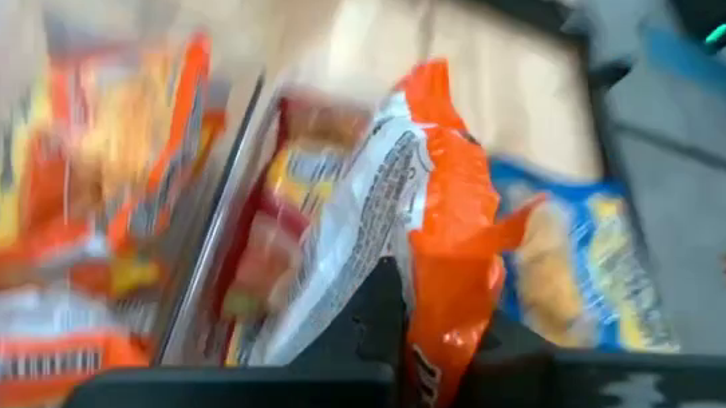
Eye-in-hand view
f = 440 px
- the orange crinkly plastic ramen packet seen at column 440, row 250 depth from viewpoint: 0.07 metres.
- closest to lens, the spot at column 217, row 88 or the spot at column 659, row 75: The spot at column 217, row 88.
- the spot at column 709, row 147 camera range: 2.37 metres.
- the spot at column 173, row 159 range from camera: 0.22 metres.
